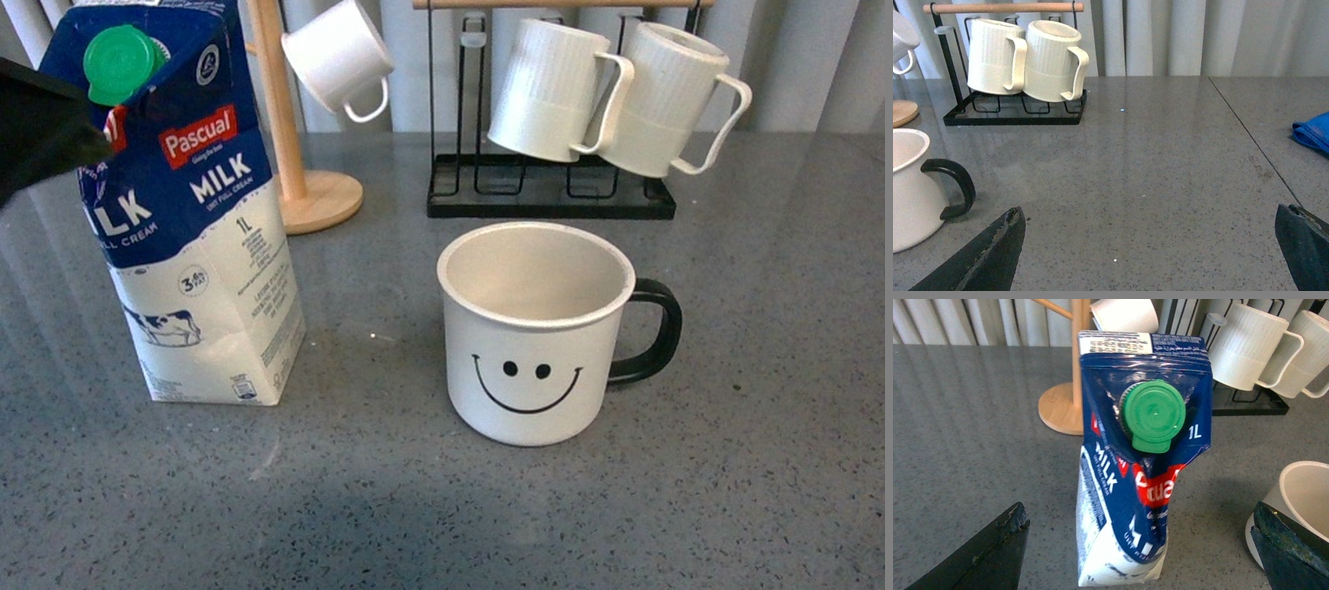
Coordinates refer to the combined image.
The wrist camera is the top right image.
Prompt: How far does the cup seen at (901, 194) sit to either side of the jaws (mm)? A rough figure will do. Tell me briefly.
Response: Maybe 189 millimeters to the left.

Prompt: Distance of the cup seen at (901, 194) from the lens (mm)? A rough figure will do. Tell me briefly.
Response: About 259 millimeters from the camera.

